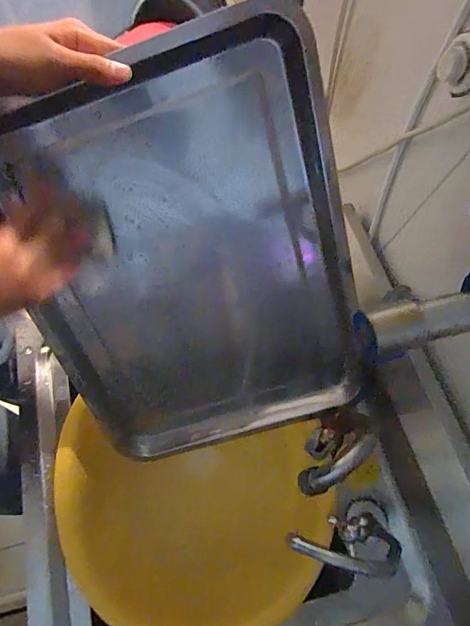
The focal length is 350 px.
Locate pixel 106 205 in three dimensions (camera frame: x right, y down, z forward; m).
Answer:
(-0.131, -0.109, 0.343)

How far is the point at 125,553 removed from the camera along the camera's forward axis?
1.437 ft

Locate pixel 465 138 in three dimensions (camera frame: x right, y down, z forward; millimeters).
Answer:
(191, -148, 310)

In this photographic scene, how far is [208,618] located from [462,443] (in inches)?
13.16

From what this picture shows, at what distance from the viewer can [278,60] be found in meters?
0.296

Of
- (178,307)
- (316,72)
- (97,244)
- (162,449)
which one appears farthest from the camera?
(162,449)

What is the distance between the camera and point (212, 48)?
28.5 cm

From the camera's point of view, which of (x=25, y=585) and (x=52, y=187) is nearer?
(x=52, y=187)

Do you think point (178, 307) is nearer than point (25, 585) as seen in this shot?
Yes

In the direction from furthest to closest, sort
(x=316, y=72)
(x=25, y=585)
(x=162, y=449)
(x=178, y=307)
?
(x=25, y=585), (x=162, y=449), (x=178, y=307), (x=316, y=72)

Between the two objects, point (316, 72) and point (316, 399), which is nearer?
point (316, 72)

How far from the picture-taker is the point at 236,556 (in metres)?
0.458

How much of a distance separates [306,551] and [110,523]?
29.1cm

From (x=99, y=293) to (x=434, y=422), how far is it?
381 mm

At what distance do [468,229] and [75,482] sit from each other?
0.541 m

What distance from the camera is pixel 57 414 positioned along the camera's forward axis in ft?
1.567

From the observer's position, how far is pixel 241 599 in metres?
0.425

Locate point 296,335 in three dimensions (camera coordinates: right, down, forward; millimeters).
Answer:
(71, 25, 440)

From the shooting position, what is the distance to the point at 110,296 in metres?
0.386

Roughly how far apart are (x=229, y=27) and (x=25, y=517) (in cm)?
149.2

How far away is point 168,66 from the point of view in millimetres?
286

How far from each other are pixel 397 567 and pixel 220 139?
1.680 ft

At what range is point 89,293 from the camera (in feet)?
1.223
